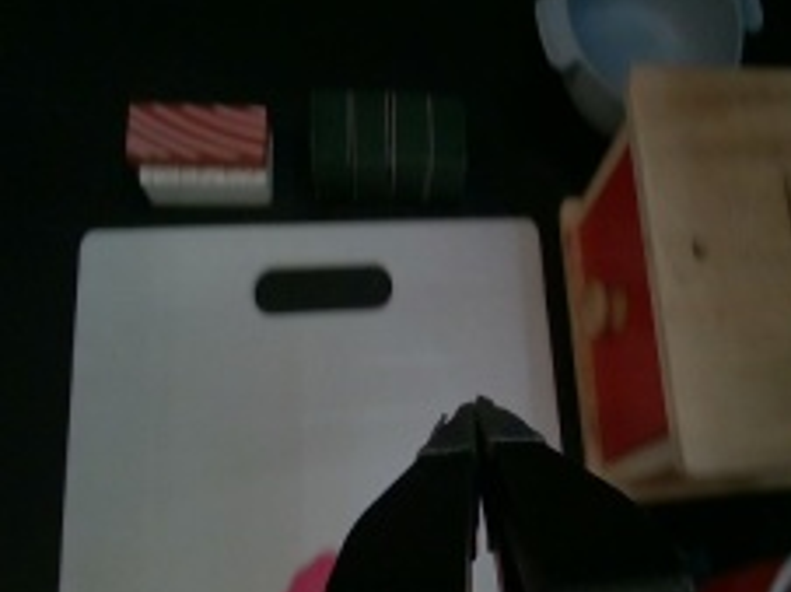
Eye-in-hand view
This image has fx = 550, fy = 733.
The board at (211, 415) and the red-and-white toy at (201, 141): distance?
Answer:
Around 4.9 inches
The dark green sushi roll at (386, 141) length?
Answer:
Around 4.0 inches
Looking at this photo, what's the depth of the red-and-white toy at (201, 141)?
Answer:
Around 13.1 inches
